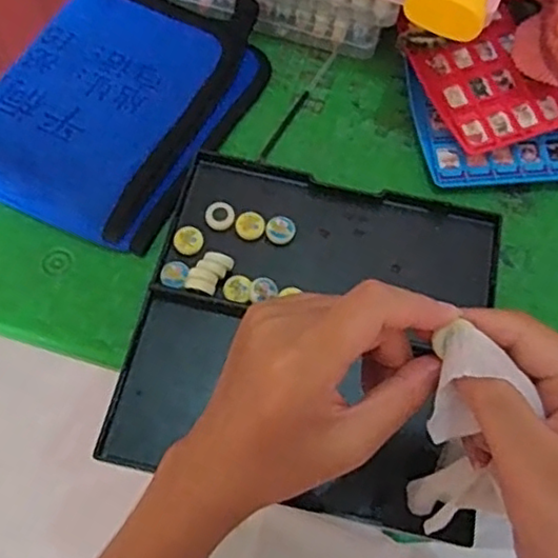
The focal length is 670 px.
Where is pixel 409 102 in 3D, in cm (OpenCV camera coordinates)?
(9.2, -12.5, 46.7)

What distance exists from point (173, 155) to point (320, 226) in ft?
0.35

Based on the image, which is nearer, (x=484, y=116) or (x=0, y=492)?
(x=484, y=116)

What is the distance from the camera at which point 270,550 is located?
0.47 m

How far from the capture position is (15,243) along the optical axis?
0.41 metres

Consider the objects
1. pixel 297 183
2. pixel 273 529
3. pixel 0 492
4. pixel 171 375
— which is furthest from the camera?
pixel 0 492

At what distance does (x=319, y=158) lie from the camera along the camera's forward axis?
0.45 metres

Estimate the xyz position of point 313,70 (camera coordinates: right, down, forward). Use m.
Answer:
(0.025, -0.153, 0.485)

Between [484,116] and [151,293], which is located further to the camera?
[484,116]

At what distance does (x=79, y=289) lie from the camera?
40.6 centimetres

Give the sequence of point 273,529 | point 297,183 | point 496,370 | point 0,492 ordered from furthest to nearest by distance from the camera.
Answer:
1. point 0,492
2. point 273,529
3. point 297,183
4. point 496,370

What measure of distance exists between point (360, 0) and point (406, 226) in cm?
16.9

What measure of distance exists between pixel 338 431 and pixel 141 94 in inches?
11.61

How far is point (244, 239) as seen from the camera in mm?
413

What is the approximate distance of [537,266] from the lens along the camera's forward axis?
42.0 centimetres

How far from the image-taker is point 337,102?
1.552ft

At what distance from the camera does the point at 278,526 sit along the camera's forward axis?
1.581ft

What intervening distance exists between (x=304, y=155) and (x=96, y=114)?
0.467ft

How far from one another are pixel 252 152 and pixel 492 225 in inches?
6.46

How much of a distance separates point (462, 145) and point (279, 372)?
278 millimetres

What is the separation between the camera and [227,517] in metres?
0.28

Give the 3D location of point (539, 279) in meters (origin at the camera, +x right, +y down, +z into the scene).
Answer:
(0.164, 0.000, 0.418)
